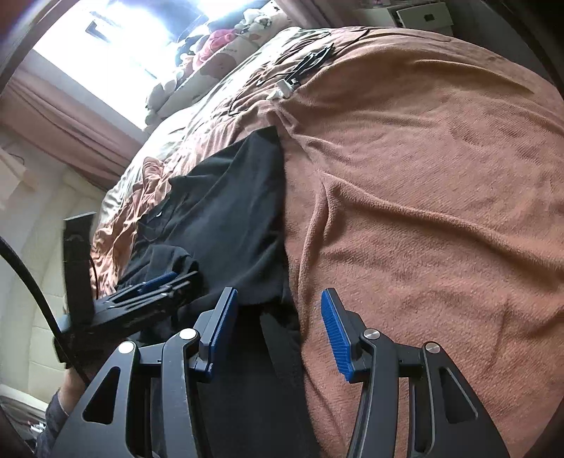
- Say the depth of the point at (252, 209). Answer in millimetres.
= 235
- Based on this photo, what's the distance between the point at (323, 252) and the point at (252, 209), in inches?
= 3.8
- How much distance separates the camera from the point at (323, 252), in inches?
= 6.9
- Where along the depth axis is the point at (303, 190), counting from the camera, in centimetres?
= 22.0
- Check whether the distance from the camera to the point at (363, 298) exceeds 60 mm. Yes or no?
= yes
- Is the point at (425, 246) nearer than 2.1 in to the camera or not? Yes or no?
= no
